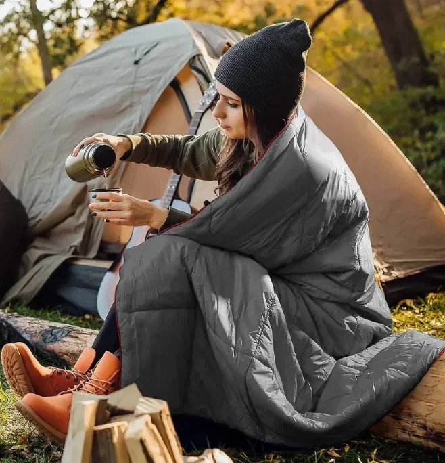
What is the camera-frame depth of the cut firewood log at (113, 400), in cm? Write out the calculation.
Edge pixels: (71, 408), (142, 396)
Real size across the line of sight ≈ 13.4 cm
Size in the image = √((142 − 71)² + (408 − 396)²) = 72 px
Focal length ≈ 620 px
Distance = focal length × real size ÷ size in the image = 620 × 13.4 ÷ 72 = 115.4 cm
